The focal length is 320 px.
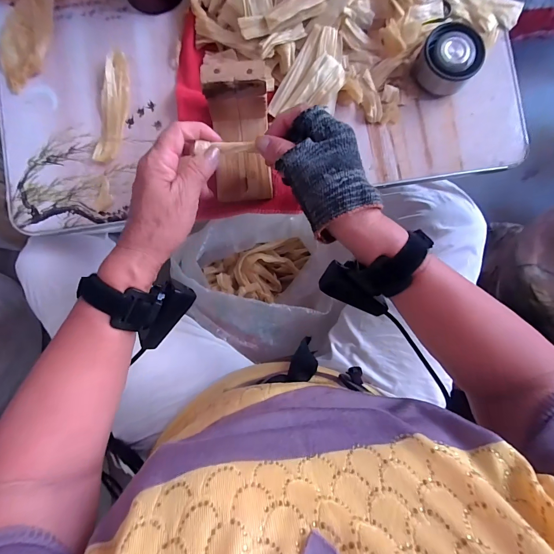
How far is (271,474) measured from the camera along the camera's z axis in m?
0.198

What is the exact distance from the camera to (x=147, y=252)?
0.262 m

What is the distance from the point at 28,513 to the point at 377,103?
478 mm

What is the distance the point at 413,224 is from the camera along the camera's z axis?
0.475m

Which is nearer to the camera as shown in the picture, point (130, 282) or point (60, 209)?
point (130, 282)

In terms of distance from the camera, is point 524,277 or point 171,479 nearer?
point 171,479

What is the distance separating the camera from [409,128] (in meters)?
0.371

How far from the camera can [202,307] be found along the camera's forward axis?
0.583m

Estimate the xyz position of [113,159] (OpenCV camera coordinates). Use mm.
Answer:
(-185, -133, 360)

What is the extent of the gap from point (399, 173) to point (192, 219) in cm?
24.2

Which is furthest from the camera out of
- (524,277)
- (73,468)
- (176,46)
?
(524,277)

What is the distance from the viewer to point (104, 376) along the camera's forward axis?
0.265 meters

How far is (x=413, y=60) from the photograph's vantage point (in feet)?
1.201

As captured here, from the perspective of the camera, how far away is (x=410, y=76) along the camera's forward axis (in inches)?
14.56

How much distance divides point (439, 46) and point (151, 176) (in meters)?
0.327

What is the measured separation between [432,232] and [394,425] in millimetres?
310

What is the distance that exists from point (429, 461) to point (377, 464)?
0.106 feet

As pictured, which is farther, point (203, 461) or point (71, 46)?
point (71, 46)

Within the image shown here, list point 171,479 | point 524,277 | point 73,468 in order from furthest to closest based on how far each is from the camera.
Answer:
point 524,277, point 73,468, point 171,479

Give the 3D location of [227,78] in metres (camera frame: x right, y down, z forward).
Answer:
(-0.044, -0.179, 0.286)

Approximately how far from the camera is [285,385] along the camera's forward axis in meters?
0.287

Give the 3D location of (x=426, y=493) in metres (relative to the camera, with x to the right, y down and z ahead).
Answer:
(0.086, 0.125, 0.184)

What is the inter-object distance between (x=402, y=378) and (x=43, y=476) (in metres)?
0.378
